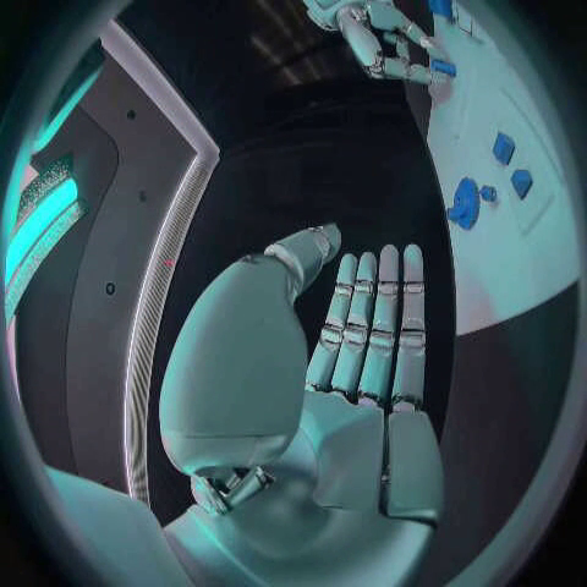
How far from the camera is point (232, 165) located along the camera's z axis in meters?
1.20

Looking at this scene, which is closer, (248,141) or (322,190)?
(322,190)

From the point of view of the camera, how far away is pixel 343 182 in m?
0.71

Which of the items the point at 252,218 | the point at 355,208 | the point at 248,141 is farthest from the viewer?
the point at 248,141

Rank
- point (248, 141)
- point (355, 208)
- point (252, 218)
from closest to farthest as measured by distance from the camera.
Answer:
point (355, 208) → point (252, 218) → point (248, 141)

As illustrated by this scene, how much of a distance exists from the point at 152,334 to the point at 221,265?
84.3 cm

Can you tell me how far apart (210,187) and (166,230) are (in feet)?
1.62

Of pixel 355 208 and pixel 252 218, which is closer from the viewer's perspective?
pixel 355 208

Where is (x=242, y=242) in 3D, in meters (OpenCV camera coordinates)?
(-0.296, -0.228, 0.890)

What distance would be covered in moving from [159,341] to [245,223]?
1.04m

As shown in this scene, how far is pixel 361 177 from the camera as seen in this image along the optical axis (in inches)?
26.59

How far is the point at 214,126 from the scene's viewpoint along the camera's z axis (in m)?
1.25

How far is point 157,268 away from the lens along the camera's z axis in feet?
3.51

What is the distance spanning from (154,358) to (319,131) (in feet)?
6.09

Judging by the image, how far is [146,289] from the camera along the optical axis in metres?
1.01

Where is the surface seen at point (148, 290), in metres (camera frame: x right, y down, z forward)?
(-1.180, -0.015, 1.019)

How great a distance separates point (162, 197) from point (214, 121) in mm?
811

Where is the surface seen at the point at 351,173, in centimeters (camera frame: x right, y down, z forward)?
(27.9, -47.4, 70.6)

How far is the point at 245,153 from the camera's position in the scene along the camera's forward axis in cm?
117.6

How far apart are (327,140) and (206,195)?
1.09 meters

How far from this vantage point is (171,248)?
3.797 ft

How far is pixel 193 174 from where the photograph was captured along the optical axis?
4.120 ft
